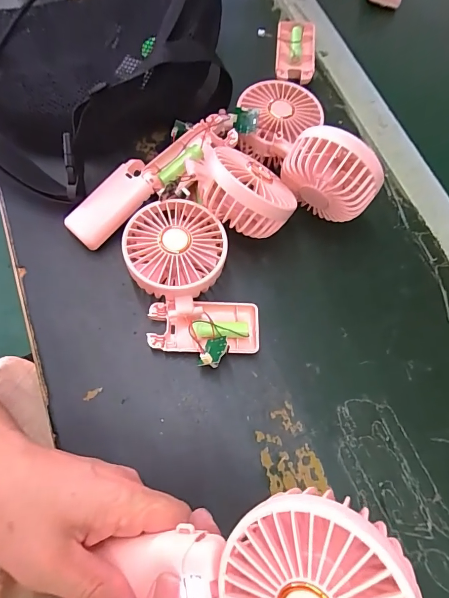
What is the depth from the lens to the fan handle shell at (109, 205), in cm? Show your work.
Edges: (76, 238), (146, 169)
Physical span across the view ≈ 9.2 cm
Apparent span = √((146 − 76)² + (238 − 169)²) = 98 px
Focal length ≈ 370 px
Distance = focal length × physical span / apparent span = 370 × 9.2 / 98 = 34.7 cm
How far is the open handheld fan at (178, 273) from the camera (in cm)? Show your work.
Edges: (167, 199), (214, 368)
Physical span across the view ≈ 15.2 cm
Apparent span = √((214 − 167)² + (368 − 199)²) = 175 px
Distance = focal length × physical span / apparent span = 370 × 15.2 / 175 = 32.1 cm
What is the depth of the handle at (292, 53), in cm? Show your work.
Edges: (306, 21), (302, 85)
Physical span across the view ≈ 7.7 cm
Apparent span = √((306 − 302)² + (85 − 21)²) = 64 px
Distance = focal length × physical span / apparent span = 370 × 7.7 / 64 = 44.5 cm
